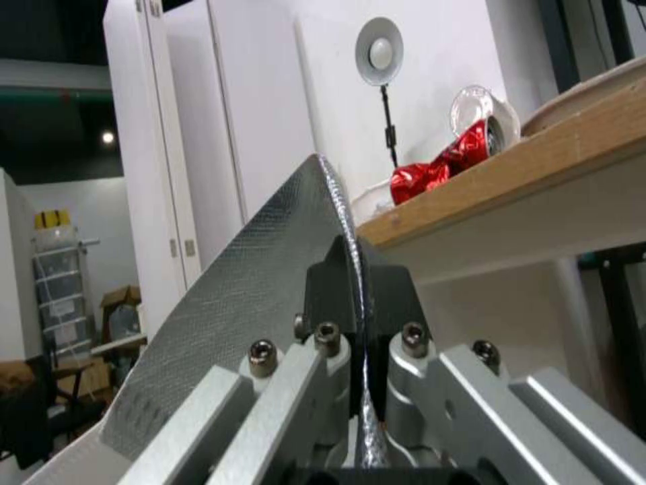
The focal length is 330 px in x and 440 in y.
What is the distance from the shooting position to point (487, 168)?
0.227 m

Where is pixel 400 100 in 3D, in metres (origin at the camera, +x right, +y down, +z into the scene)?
(0.279, -0.385, 1.162)

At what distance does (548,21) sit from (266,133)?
3.492 feet

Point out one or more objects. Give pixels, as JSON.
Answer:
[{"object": "thin silver sheet", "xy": [268, 269]}]

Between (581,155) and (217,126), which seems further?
(217,126)

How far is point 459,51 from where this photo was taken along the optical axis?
0.952 meters

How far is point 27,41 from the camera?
3729mm

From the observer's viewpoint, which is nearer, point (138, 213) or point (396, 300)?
point (396, 300)

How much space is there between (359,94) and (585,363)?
3.304 ft

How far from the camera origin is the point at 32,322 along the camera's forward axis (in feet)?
10.026

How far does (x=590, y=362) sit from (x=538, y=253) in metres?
0.828

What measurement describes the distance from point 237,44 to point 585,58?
4.216 feet

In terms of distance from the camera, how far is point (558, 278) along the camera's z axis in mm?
857

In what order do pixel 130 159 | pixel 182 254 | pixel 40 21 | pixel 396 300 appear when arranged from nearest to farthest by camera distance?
pixel 396 300, pixel 182 254, pixel 130 159, pixel 40 21

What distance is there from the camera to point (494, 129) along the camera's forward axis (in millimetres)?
377

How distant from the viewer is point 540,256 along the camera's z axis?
29.0 cm

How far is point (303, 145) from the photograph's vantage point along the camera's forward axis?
1576 millimetres

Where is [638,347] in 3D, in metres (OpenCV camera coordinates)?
(0.787, 0.190, 0.801)
